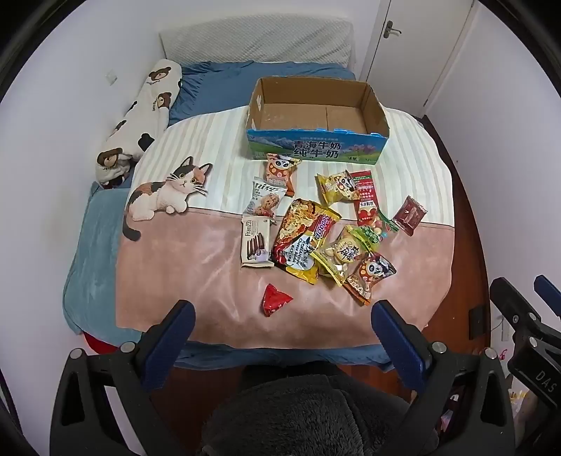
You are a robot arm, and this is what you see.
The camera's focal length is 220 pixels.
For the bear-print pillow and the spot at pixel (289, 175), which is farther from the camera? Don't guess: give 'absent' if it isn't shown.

Looks like the bear-print pillow.

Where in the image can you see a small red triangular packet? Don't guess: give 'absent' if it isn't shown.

(275, 298)

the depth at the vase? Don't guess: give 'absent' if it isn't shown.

absent

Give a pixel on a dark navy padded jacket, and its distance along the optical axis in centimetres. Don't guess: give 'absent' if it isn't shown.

absent

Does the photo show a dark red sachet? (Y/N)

Y.

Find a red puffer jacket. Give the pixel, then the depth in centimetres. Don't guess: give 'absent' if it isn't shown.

absent

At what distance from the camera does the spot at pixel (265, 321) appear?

The camera is 44.8 cm from the spot at pixel (265, 321).

